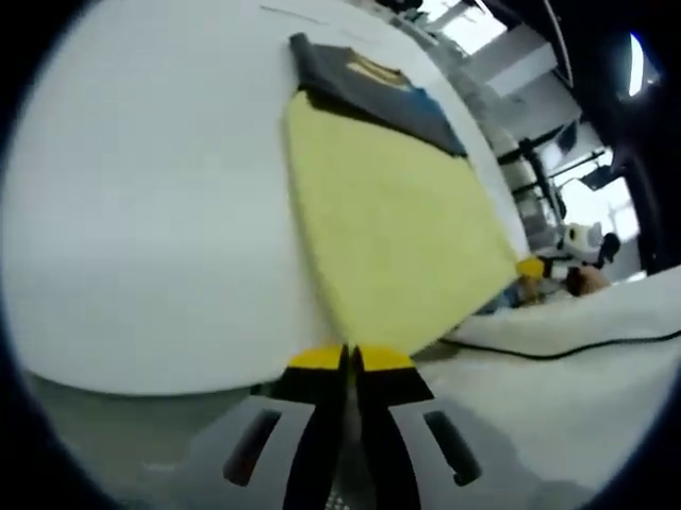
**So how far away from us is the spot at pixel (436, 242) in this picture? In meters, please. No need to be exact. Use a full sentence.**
In this image, the depth of the spot at pixel (436, 242) is roughly 0.21 m.

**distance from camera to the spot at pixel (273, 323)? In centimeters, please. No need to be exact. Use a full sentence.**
Relative to the camera, the spot at pixel (273, 323) sits at a depth of 12 cm.

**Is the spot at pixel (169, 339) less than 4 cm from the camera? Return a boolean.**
false

